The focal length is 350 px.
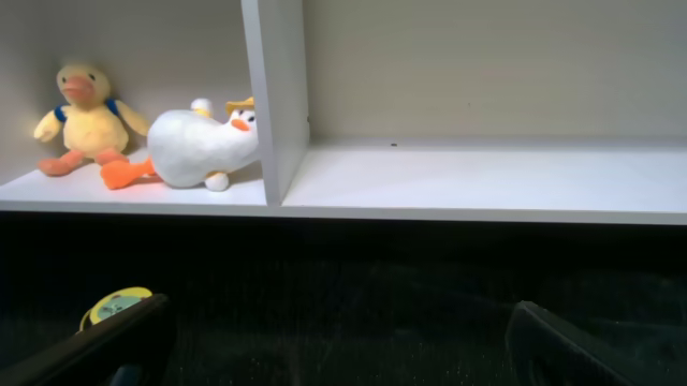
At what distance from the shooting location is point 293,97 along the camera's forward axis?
372mm

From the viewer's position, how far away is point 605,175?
1.172ft

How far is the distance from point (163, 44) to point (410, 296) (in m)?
0.413

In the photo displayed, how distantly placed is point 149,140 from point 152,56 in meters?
0.161

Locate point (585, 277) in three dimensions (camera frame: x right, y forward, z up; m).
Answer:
(0.246, 0.352, -0.082)

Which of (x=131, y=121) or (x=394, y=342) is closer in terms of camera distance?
(x=394, y=342)

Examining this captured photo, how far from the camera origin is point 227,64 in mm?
435

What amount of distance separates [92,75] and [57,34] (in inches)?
3.56

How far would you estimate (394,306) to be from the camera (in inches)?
12.83

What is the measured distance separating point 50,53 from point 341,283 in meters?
0.457

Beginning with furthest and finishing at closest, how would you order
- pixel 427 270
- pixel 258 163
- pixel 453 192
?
1. pixel 258 163
2. pixel 427 270
3. pixel 453 192

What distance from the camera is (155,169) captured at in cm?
35.4

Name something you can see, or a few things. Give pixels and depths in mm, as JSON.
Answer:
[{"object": "yellow duck", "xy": [77, 107], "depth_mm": 401}, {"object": "white goose", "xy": [199, 145], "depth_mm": 334}]

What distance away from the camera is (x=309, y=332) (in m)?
0.301

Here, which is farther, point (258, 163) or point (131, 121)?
point (131, 121)

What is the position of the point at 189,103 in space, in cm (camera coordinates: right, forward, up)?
(-19.9, 45.8, 12.2)

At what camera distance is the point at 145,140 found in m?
0.455

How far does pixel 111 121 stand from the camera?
41.5cm
